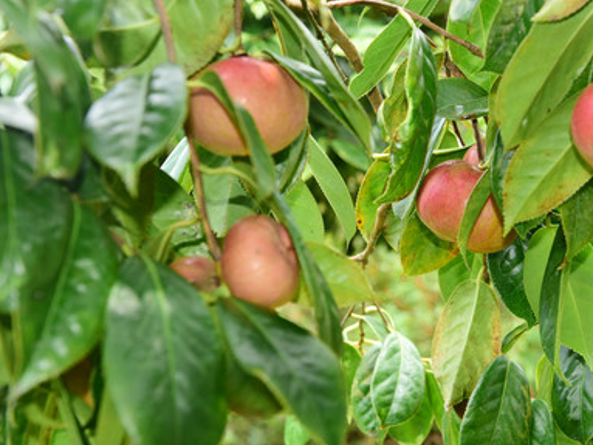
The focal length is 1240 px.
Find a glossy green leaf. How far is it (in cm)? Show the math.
Location: (70, 304)
Opposite edges: (14, 397), (101, 225)
Apparent size = sqrt((101 - 14)^2 + (397 - 225)^2) = 193 px
Real size: about 8.3 cm
Distance = focal length * real size / apparent size = 1240 * 8.3 / 193 = 53.3 cm
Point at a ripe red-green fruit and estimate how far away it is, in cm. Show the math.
Location: (257, 100)
Opposite edges: (189, 118), (307, 96)
Apparent size = sqrt((307 - 189)^2 + (118 - 96)^2) = 120 px
Real size: about 6.0 cm
Distance = focal length * real size / apparent size = 1240 * 6.0 / 120 = 62.0 cm
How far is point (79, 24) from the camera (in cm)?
55.0
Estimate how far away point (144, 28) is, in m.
0.611
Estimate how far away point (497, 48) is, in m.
0.742
